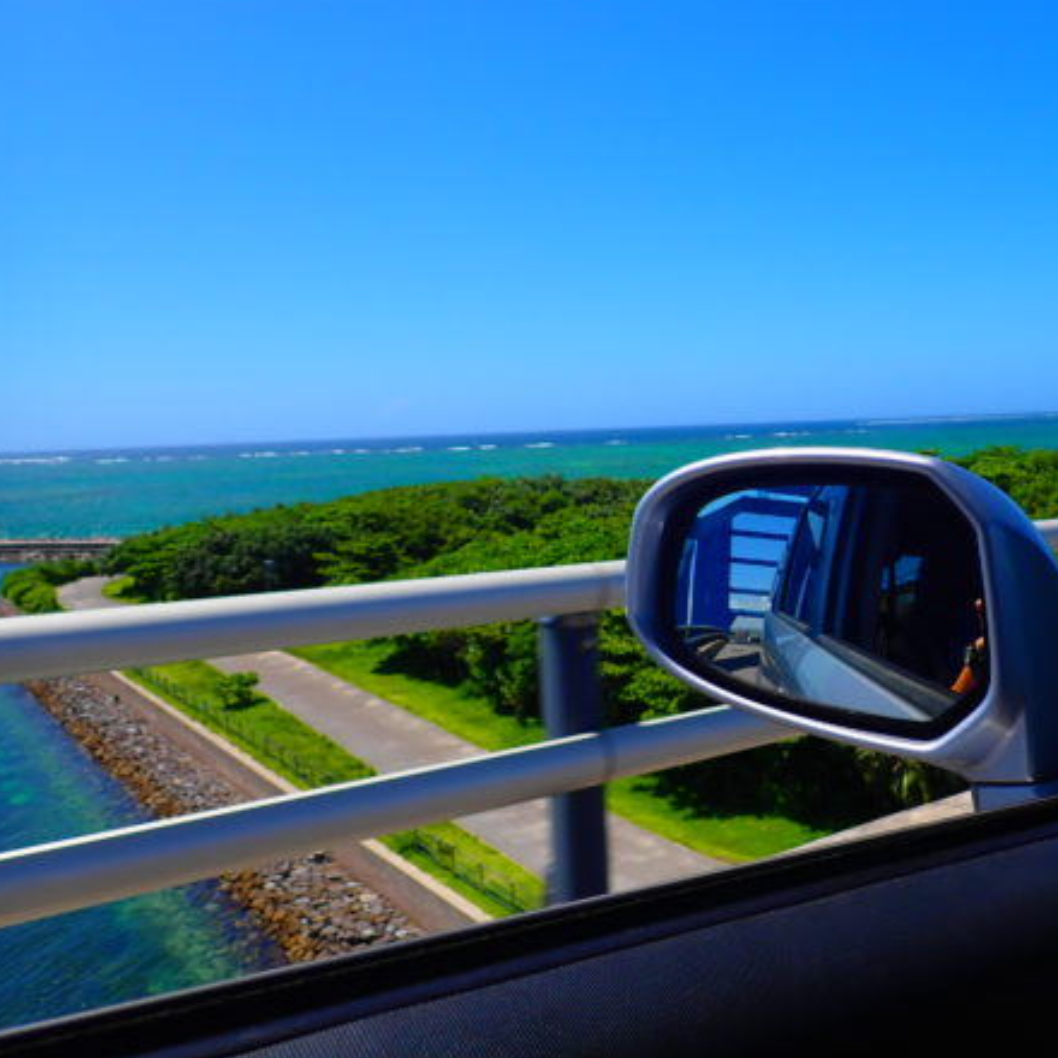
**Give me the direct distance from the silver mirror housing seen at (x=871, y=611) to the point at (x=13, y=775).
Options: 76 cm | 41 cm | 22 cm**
76 cm

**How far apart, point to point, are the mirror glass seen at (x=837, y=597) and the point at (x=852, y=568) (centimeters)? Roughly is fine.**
2 cm

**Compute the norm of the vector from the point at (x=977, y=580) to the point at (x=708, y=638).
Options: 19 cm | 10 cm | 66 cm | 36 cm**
19 cm

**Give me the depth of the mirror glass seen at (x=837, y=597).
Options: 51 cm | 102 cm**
102 cm

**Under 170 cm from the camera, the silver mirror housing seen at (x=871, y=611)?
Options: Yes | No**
Yes

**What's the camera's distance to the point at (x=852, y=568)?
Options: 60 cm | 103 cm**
103 cm

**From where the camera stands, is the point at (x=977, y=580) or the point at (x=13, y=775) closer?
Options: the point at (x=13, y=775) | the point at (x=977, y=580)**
the point at (x=977, y=580)

